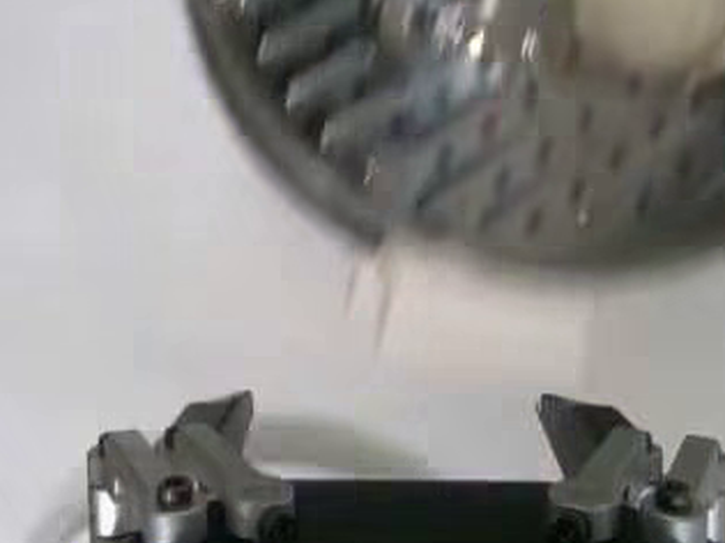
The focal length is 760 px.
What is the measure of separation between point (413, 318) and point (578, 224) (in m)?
0.109

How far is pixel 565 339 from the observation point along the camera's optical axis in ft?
0.938

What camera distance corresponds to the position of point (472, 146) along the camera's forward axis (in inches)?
13.24

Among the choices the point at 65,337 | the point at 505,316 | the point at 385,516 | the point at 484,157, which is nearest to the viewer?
the point at 385,516

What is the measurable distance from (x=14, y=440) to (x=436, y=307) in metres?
0.301

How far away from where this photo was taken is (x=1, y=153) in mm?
448

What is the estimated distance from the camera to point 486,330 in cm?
28.1

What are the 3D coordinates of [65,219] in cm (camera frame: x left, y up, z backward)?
(17.9, 3.1, -45.3)

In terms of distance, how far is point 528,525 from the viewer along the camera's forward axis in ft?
0.502

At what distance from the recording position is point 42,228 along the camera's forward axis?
45.1 cm

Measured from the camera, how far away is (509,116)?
0.338 meters

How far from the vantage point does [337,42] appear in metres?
0.330

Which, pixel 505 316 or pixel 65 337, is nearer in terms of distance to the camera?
pixel 505 316

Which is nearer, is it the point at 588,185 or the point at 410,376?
the point at 588,185

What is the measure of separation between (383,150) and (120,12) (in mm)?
229

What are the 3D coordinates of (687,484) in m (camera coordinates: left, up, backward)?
(-0.068, -0.044, -0.159)

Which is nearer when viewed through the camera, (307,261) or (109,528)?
(109,528)

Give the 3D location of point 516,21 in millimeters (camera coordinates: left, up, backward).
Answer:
(-71, 114, -339)

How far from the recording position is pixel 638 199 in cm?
34.4

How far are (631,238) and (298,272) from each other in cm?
22.3

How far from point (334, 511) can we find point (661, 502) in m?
0.067

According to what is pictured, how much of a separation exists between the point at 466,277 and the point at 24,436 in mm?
310

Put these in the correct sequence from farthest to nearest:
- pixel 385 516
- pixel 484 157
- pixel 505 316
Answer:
pixel 484 157, pixel 505 316, pixel 385 516
